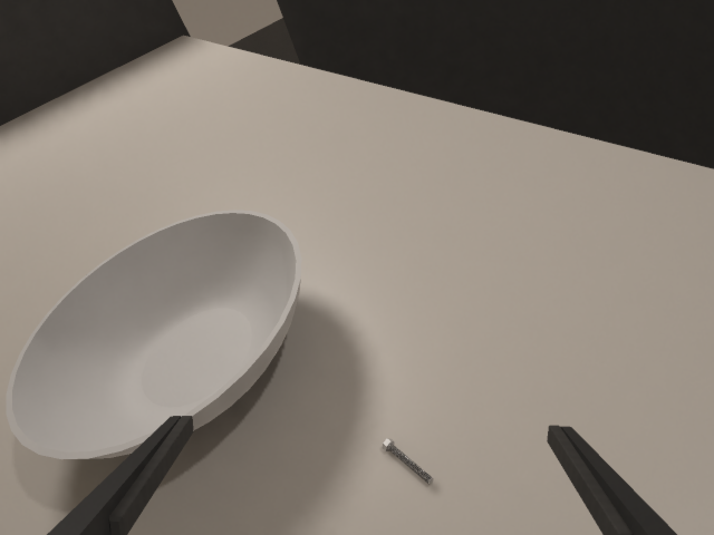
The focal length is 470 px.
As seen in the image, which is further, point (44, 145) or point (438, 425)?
point (44, 145)

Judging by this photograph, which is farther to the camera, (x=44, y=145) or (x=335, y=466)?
(x=44, y=145)

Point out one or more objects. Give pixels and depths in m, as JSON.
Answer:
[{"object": "bowl", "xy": [156, 336], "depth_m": 0.290}, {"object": "bolt", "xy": [406, 460], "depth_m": 0.189}]

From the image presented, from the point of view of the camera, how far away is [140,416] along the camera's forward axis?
0.246 metres

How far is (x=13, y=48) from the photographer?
83.4cm

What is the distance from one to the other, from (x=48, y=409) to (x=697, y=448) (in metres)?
0.279

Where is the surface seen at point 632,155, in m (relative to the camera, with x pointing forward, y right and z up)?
(0.286, 0.167, 0.068)

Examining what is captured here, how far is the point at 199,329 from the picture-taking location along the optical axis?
11.15 inches

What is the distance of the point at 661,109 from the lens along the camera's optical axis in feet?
1.653

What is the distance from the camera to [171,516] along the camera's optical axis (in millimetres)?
205

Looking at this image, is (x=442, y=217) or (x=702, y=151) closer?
(x=442, y=217)

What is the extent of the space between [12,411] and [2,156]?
0.663 m

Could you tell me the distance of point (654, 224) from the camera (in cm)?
24.2

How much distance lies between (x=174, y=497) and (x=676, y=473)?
0.200m

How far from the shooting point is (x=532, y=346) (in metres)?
0.213

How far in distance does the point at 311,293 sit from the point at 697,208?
210 mm

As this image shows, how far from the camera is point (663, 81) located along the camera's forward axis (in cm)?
48.5

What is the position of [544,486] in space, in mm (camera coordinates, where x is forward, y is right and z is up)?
(170, 68, -79)
